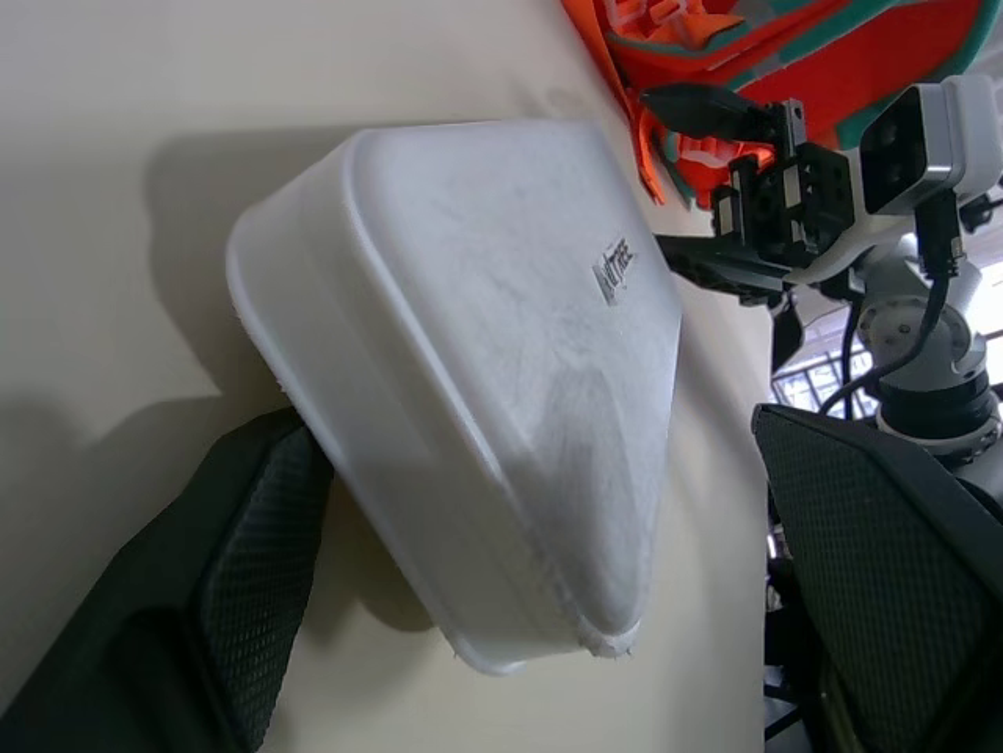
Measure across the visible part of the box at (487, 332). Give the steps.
True size ~ 7.6 cm
Edges: (359, 134), (649, 581)
Size in the image = sqrt((649 - 359)**2 + (581 - 134)**2) = 533 px
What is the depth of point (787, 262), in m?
0.293
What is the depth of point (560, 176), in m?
0.145
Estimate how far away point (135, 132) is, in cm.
9.2
